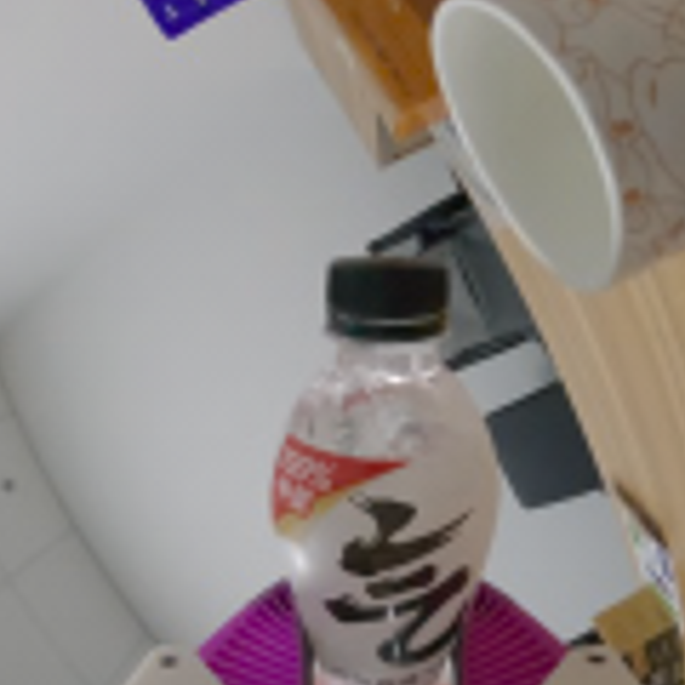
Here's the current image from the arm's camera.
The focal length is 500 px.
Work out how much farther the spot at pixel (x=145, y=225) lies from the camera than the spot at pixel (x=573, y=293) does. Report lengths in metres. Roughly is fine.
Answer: 1.4
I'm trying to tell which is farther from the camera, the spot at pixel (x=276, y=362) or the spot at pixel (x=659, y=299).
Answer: spot at pixel (x=276, y=362)
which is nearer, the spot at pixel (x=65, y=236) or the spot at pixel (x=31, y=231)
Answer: spot at pixel (x=31, y=231)
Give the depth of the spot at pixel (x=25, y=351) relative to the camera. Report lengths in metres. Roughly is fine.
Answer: 1.9
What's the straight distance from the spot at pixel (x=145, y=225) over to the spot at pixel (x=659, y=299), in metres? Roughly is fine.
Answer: 1.8
